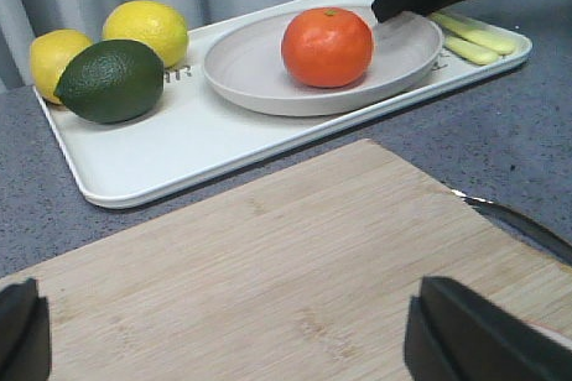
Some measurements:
- Measured only along the gripper's pointing direction, how far away from the fingertips is the plate near (244,68)?
- 448 mm.
- In which lateral direction, left or right, does the plate near (244,68) sit relative to the gripper?
- Right.
